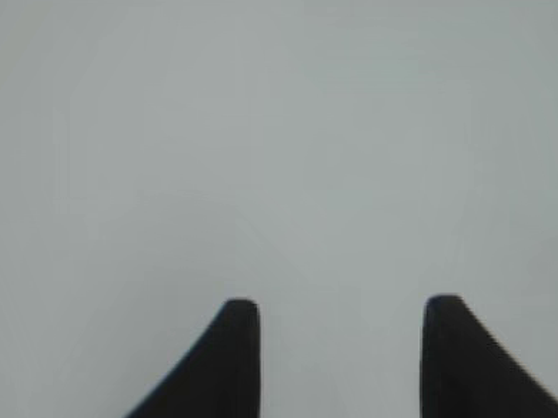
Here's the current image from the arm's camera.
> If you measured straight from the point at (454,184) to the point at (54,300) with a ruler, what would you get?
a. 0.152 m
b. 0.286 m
b
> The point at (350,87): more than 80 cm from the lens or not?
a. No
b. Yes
a
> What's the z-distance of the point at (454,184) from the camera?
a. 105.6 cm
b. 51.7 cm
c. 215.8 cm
b
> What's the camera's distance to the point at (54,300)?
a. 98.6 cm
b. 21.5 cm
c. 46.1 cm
c
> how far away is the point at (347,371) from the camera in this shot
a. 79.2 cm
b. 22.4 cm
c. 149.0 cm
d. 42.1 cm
d
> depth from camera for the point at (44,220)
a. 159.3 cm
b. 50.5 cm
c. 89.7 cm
b
